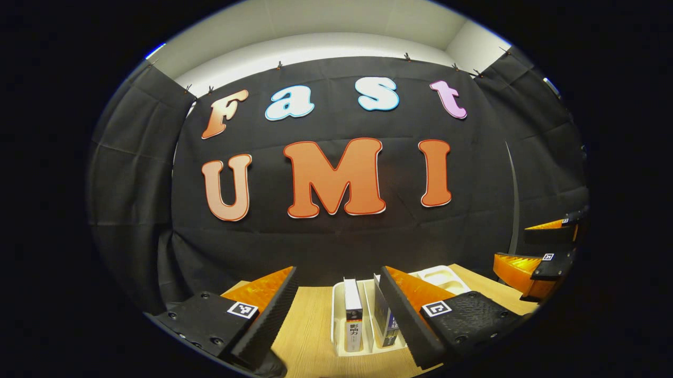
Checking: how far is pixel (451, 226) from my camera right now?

62.2 centimeters

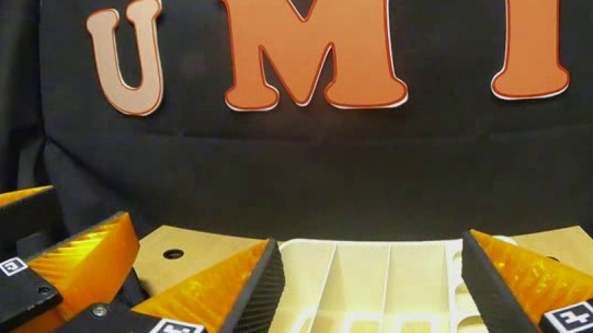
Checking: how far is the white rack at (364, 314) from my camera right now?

53.4 centimeters

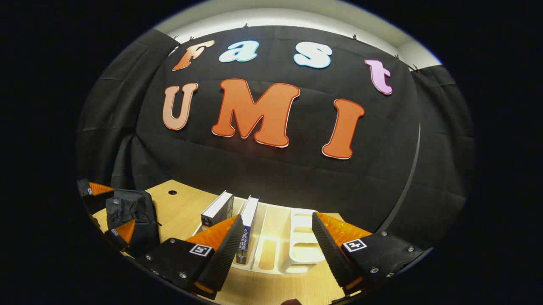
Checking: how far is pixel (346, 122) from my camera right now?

52.1 centimeters

